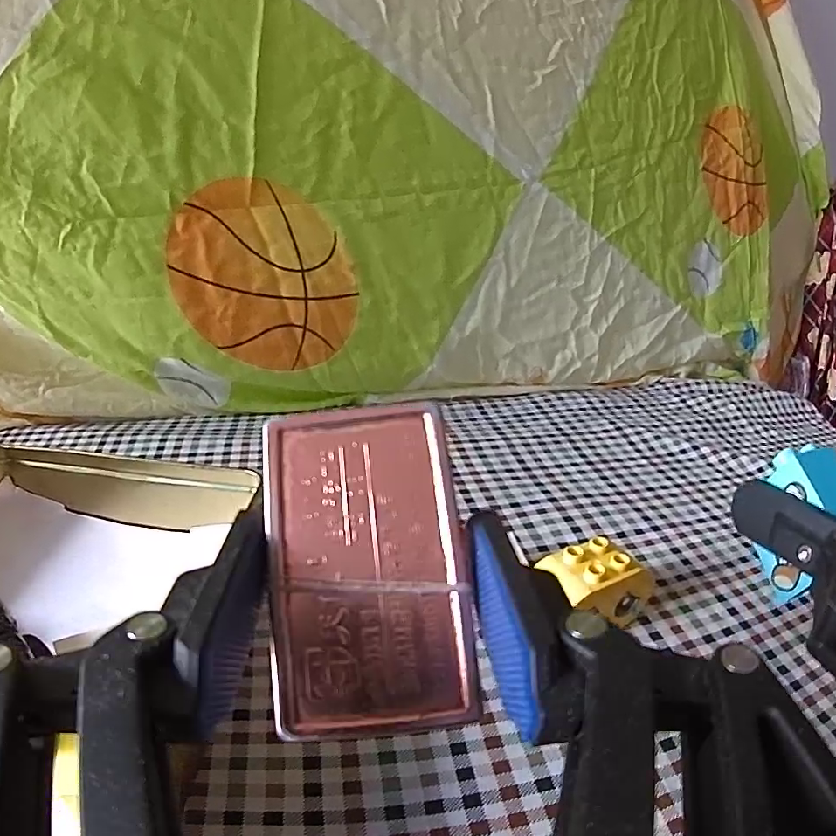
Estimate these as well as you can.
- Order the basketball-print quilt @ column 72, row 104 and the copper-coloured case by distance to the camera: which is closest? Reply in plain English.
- Looks like the copper-coloured case.
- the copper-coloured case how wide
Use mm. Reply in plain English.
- About 40 mm across.
